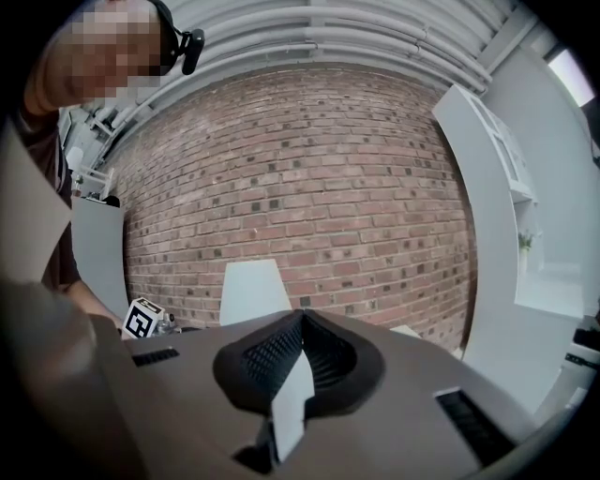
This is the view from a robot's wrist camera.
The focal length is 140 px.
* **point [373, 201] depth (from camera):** 567 millimeters
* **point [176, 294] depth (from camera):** 571 millimeters
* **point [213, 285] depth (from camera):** 567 millimeters
